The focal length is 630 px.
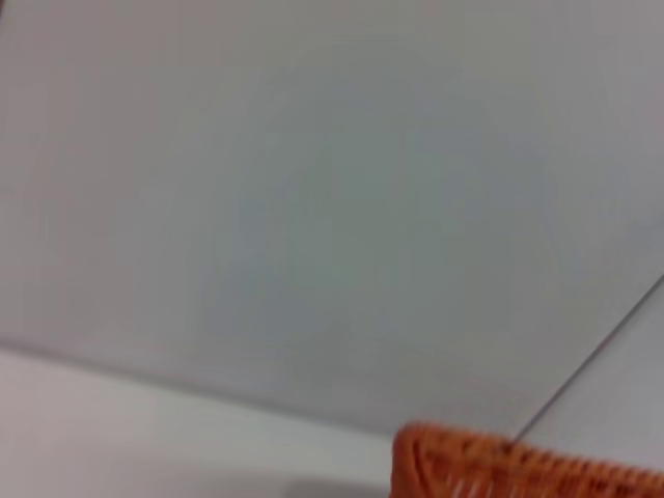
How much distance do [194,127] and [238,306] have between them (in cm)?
10.8

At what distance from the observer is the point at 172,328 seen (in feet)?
1.118

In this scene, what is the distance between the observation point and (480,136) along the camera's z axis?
31.1cm

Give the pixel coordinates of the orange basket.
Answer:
(519,470)

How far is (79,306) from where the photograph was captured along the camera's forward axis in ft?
1.045

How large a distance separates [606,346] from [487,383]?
8.4 cm

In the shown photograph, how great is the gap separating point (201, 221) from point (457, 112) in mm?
132

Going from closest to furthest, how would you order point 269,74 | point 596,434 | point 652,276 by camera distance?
1. point 269,74
2. point 652,276
3. point 596,434

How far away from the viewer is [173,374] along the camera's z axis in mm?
361

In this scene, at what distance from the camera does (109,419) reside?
1.113 ft

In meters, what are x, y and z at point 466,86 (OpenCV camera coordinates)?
(0.065, -0.077, 0.294)

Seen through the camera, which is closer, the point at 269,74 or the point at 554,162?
the point at 269,74

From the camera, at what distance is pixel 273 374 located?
0.377m

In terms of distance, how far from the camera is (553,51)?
295 mm

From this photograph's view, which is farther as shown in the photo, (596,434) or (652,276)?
(596,434)

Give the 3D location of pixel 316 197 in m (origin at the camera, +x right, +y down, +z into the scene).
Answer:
(-0.004, -0.027, 0.310)

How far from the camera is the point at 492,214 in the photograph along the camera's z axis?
1.118 ft

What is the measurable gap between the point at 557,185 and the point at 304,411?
0.204 meters
